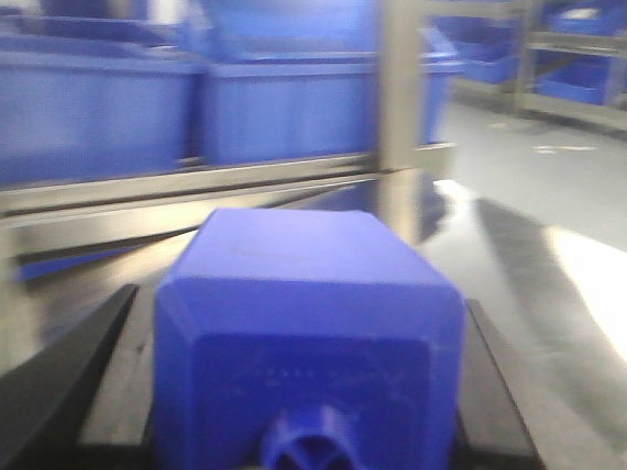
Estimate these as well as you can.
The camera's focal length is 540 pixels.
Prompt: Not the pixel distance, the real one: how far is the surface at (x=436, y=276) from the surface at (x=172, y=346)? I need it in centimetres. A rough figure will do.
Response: About 4 centimetres.

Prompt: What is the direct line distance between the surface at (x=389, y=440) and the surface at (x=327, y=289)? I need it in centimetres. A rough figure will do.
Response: About 2 centimetres.

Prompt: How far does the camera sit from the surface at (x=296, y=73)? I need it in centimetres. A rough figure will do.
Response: About 78 centimetres.

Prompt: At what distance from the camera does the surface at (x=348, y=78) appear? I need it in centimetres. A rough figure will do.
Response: About 83 centimetres.

